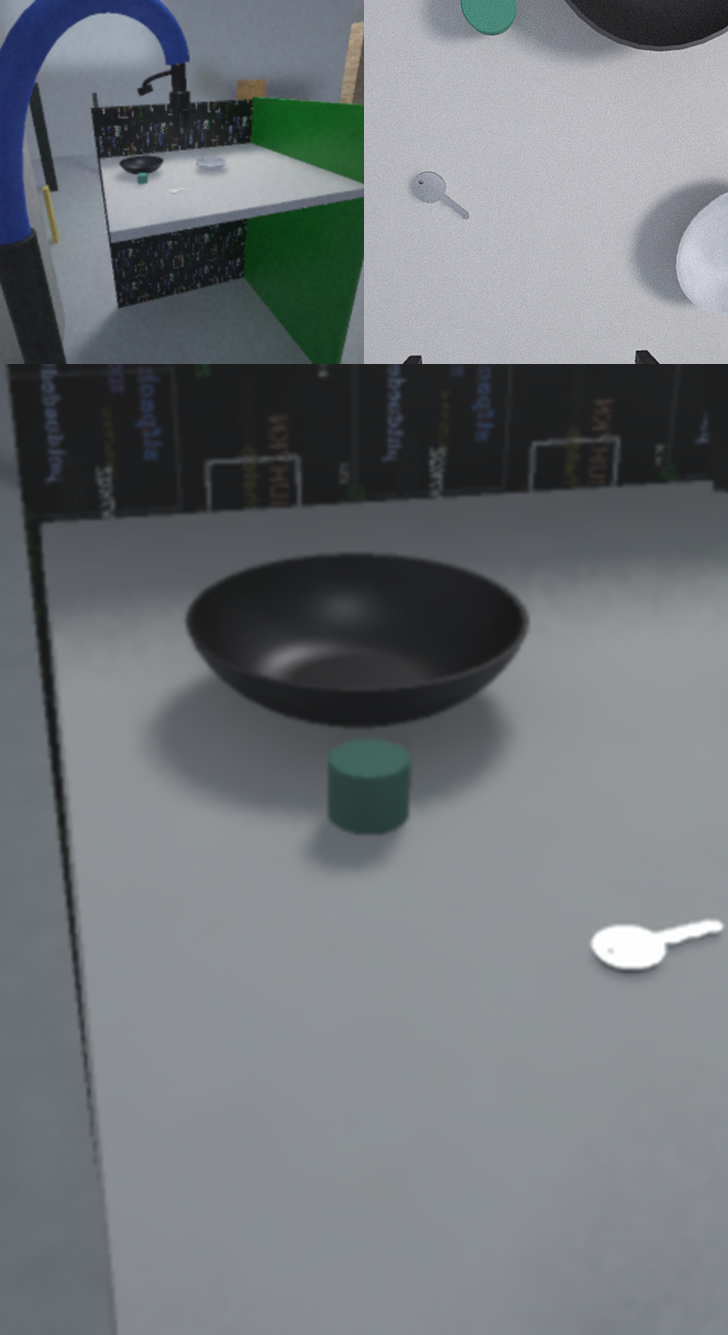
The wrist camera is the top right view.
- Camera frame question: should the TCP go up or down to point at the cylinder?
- Shift up, then it points at the cylinder.
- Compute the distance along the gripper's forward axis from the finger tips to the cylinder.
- About 14.7 centimeters, forward only.
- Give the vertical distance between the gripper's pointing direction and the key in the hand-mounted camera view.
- 0.7 centimeters up.
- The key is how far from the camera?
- The depth is 29.6 centimeters.
